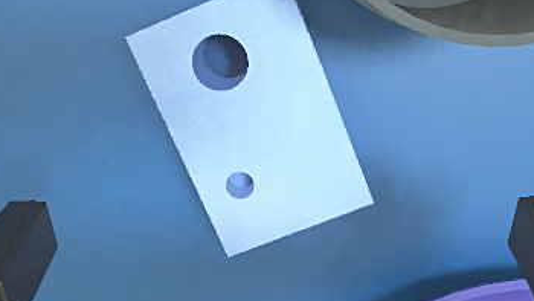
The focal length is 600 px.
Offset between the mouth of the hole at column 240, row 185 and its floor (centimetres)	1 centimeter
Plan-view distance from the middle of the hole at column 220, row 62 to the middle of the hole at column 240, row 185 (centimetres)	4 centimeters
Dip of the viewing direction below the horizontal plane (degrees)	75 deg
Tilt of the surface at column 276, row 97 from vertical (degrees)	90 deg
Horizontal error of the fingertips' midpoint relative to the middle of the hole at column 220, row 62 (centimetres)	3 centimeters
